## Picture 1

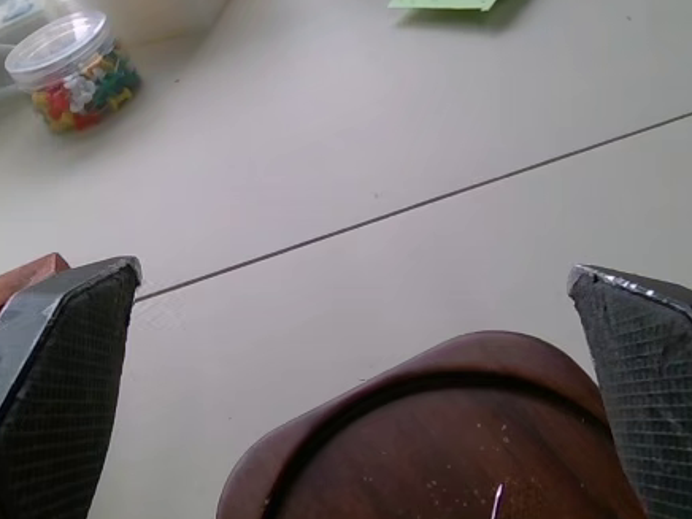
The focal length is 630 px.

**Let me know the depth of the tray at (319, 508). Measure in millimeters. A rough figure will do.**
149 millimeters

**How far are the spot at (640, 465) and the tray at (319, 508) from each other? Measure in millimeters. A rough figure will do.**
83 millimeters

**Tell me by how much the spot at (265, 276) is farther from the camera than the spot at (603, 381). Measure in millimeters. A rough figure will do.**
119 millimeters

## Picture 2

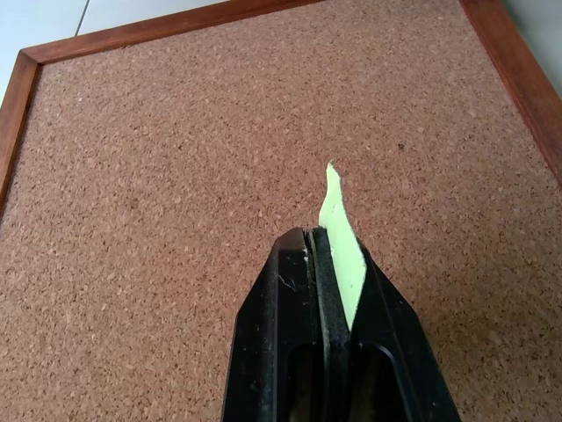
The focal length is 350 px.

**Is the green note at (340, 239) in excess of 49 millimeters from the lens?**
Yes

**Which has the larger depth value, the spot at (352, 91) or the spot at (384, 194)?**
The spot at (352, 91)

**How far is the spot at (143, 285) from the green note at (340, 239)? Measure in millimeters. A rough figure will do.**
107 millimeters

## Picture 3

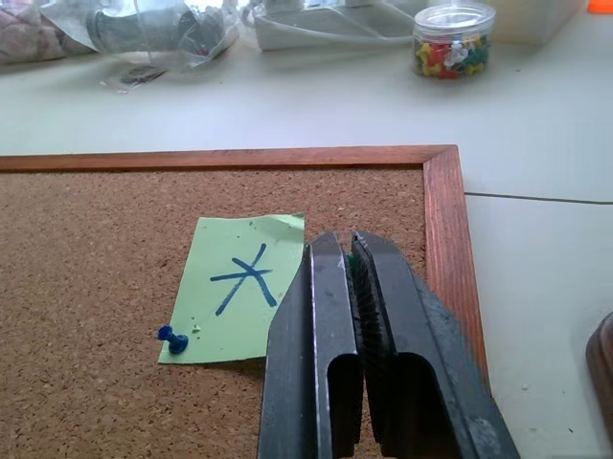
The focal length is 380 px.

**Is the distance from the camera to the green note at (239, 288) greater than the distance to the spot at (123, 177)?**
No

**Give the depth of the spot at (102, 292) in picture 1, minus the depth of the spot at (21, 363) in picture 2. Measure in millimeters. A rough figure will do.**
-62 millimeters

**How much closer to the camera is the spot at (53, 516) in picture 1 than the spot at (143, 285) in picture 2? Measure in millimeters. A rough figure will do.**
87 millimeters

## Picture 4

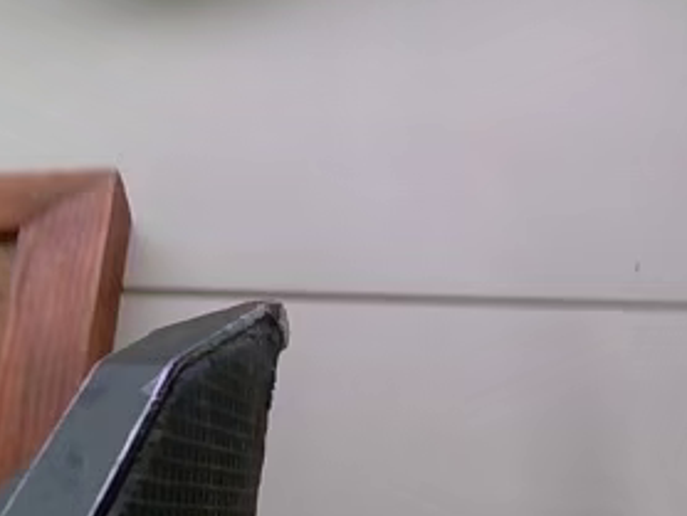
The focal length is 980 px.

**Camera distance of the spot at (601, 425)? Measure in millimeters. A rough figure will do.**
188 millimeters

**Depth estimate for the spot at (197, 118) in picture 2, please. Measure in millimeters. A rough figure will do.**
187 millimeters

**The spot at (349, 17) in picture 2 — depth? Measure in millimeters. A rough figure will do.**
200 millimeters

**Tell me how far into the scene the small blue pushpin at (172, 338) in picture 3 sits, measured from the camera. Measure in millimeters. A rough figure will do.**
141 millimeters

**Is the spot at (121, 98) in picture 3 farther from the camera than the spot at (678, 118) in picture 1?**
Yes

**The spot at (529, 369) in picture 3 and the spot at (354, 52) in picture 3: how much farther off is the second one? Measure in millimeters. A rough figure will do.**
238 millimeters

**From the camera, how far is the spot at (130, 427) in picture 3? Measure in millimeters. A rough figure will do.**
126 millimeters

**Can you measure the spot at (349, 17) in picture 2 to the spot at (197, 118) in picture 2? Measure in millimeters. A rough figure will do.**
107 millimeters

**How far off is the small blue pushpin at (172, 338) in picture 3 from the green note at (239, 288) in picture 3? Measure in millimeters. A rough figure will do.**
34 millimeters

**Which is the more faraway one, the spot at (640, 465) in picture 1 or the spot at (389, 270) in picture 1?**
The spot at (389, 270) in picture 1

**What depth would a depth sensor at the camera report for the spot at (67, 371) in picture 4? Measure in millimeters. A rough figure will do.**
191 millimeters

